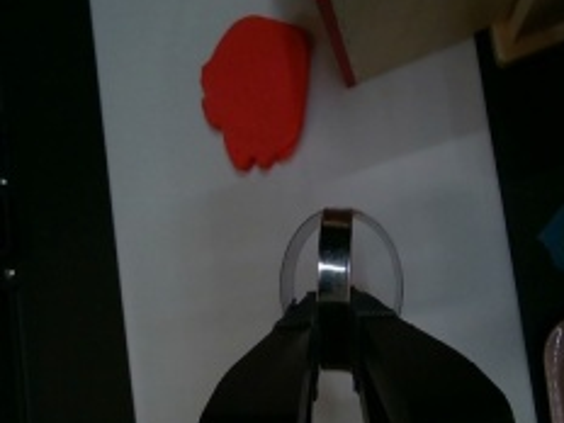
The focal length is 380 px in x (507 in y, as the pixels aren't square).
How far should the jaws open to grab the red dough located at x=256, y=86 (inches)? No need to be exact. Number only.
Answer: 3
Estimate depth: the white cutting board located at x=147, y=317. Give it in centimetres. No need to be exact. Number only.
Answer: 25
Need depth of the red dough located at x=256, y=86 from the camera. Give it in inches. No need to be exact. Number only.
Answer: 9
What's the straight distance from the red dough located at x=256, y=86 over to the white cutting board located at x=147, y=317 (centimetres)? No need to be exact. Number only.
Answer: 13
